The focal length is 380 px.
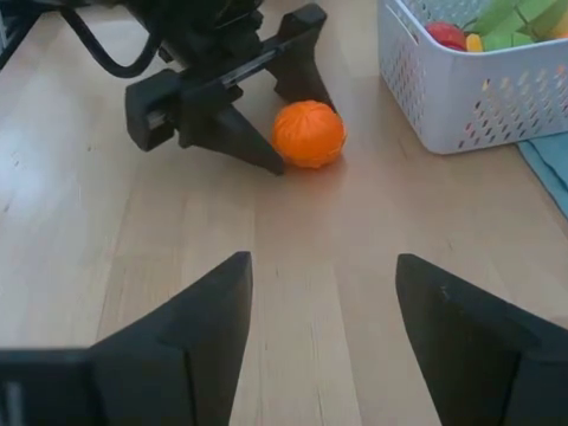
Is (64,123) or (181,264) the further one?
(64,123)

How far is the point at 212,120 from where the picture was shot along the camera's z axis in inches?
10.16

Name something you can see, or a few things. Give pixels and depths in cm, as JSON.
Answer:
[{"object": "tupperware", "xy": [507, 88], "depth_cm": 22.6}, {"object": "orange fruit", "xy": [308, 133], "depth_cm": 26.2}]

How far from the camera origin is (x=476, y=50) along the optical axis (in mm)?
287

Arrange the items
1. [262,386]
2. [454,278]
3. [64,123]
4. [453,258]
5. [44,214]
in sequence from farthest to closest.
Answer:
[64,123]
[44,214]
[453,258]
[262,386]
[454,278]

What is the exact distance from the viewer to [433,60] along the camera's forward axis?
0.738ft

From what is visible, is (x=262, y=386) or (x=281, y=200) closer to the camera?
(x=262, y=386)

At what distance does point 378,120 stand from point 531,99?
10.9 centimetres

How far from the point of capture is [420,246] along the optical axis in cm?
23.5

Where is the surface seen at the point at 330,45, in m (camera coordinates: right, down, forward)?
(0.048, -0.171, 0.390)

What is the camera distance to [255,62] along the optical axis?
0.284m

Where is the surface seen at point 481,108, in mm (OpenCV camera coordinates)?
(123, -66, 237)

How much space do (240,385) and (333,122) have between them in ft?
0.574

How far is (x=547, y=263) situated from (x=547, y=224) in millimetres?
29

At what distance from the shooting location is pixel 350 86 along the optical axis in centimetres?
34.2

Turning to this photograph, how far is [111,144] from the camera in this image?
328mm

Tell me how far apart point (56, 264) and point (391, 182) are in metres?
0.233

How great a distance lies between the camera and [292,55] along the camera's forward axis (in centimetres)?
30.2
